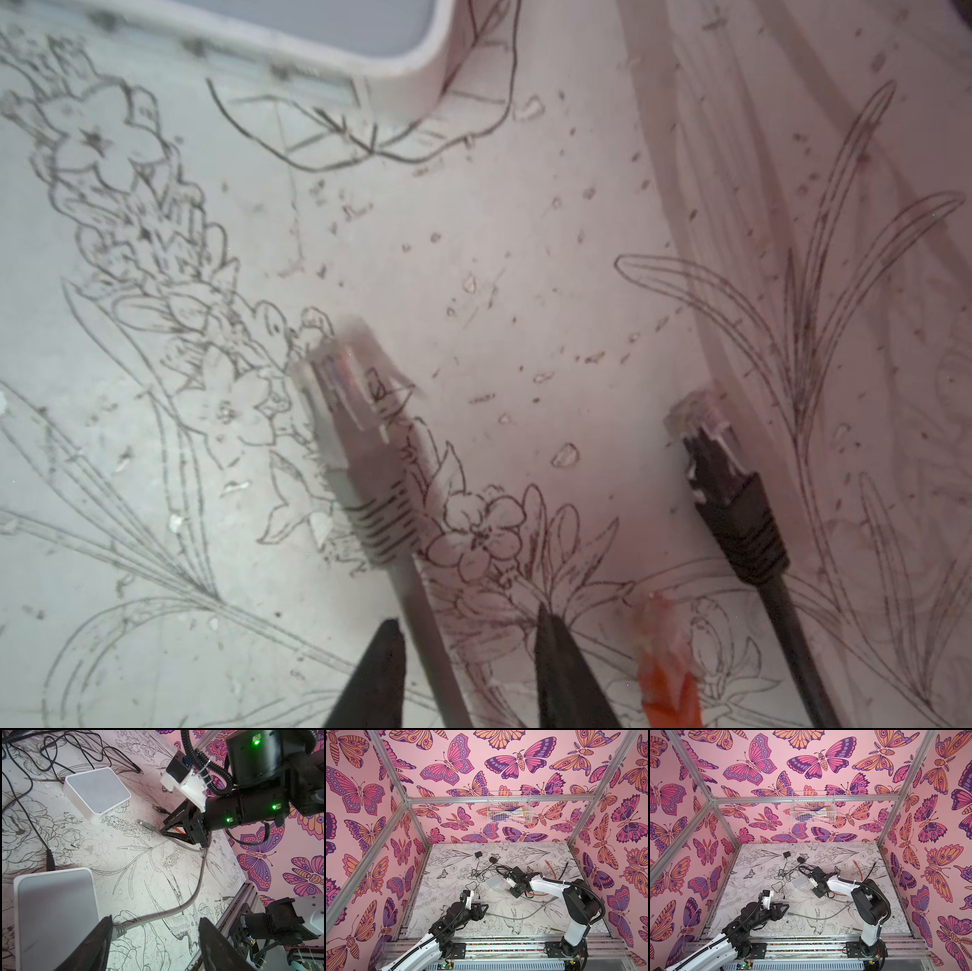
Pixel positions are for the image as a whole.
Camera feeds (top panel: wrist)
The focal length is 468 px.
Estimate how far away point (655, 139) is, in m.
0.100
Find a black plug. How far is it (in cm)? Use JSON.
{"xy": [721, 465], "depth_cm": 10.2}
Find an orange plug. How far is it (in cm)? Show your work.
Pixel: (665, 665)
Edges: (643, 706), (699, 695)
Size in the image = sqrt((699 - 643)**2 + (706 - 695)**2) = 57 px
Physical size ~ 1.4 cm
Depth = focal length * physical size / size in the image = 468 * 1.4 / 57 = 11.5 cm
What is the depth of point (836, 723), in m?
0.119
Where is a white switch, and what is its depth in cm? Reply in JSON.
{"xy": [250, 21], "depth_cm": 7.0}
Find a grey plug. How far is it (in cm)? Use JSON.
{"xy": [357, 437], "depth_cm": 9.5}
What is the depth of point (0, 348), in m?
0.093
